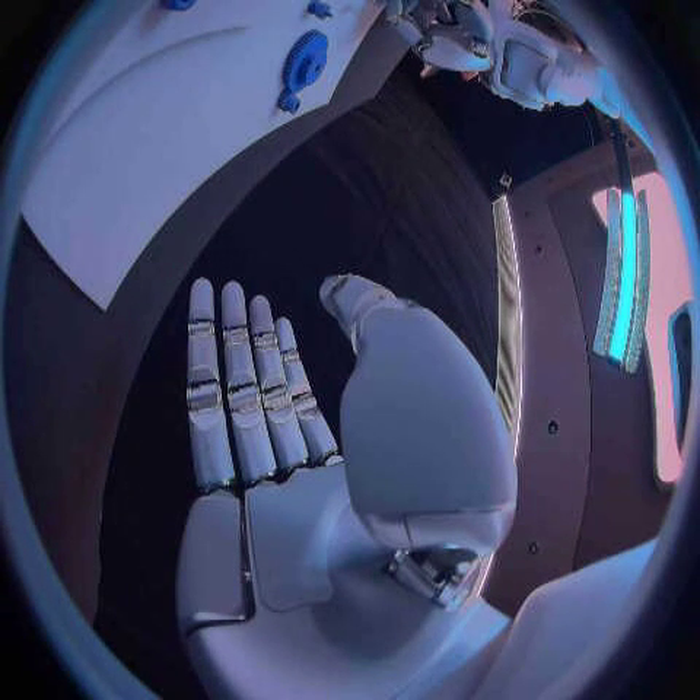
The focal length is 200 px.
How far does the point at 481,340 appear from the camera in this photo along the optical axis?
1.338m
